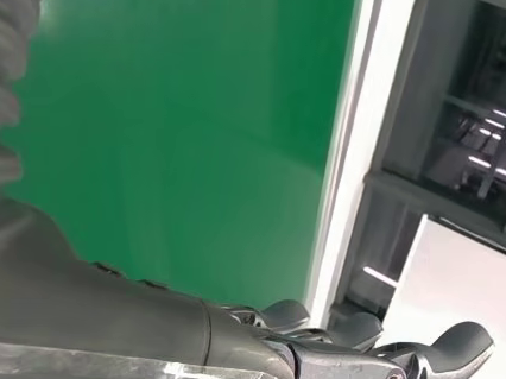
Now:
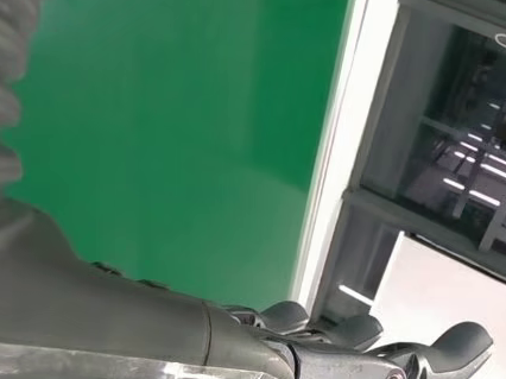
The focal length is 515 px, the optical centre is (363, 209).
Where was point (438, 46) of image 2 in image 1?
[461, 22]
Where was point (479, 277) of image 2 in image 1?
[504, 259]
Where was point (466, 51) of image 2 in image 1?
[490, 26]
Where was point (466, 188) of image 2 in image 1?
[492, 166]
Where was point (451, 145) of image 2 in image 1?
[476, 123]
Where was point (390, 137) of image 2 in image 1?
[411, 117]
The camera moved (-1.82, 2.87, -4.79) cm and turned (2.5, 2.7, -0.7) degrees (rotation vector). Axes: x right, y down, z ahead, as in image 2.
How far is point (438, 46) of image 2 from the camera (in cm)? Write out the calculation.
Match in image 1: (461, 22)
Lens distortion: small
With the camera's turn undone = (461, 22) rotated by (-2.5, -2.7, 0.7) degrees = (437, 49)
Disparity in y = 49 - 46 = 3 px, too small to triangulate
Depth by eye: about 286.3 cm
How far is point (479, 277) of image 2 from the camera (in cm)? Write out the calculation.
Match in image 1: (504, 259)
Lens distortion: small
With the camera's turn undone = (504, 259) rotated by (-2.5, -2.7, 0.7) degrees = (478, 283)
Disparity in y = 283 - 277 = 6 px, too small to triangulate
Depth by eye: about 306.4 cm
